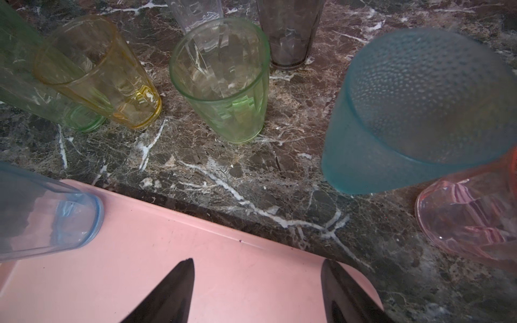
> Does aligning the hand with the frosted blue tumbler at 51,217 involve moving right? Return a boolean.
false
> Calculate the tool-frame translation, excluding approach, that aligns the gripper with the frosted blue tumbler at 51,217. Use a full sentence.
In the gripper's frame, pointing the fingers straight at the frosted blue tumbler at 51,217 calls for a shift of 180 millimeters to the left and 21 millimeters down.
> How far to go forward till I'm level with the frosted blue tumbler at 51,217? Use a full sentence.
In the gripper's forward direction, the gap from the tips to the frosted blue tumbler at 51,217 measures 65 millimeters.
